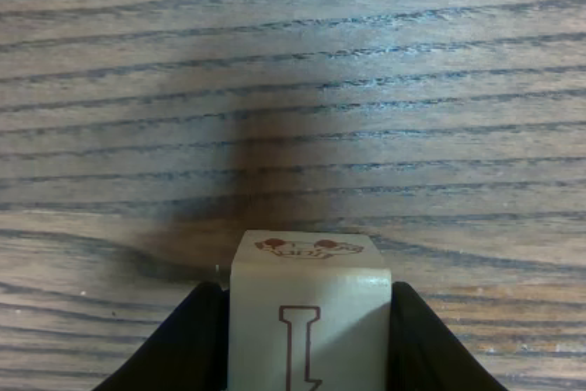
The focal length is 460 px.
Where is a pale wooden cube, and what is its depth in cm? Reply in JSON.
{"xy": [311, 278], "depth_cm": 8.3}
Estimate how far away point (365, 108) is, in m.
0.11
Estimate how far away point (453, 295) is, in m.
0.12
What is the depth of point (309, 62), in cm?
11.2
